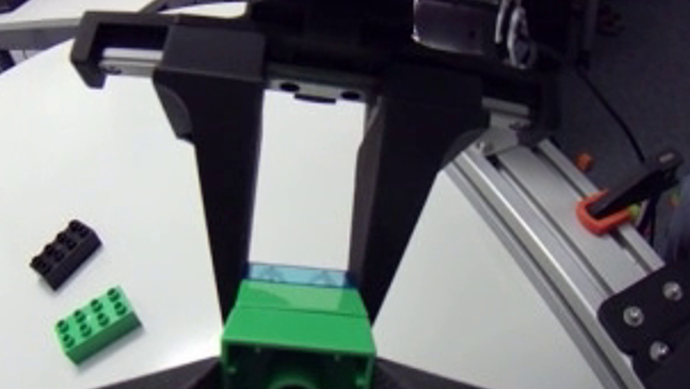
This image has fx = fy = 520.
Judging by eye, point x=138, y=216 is 45 centimetres from the camera.
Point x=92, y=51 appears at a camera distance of 15 centimetres.
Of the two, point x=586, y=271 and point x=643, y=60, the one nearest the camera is point x=586, y=271.
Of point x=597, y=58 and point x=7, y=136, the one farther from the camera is point x=597, y=58.
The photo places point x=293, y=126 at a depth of 52 centimetres.
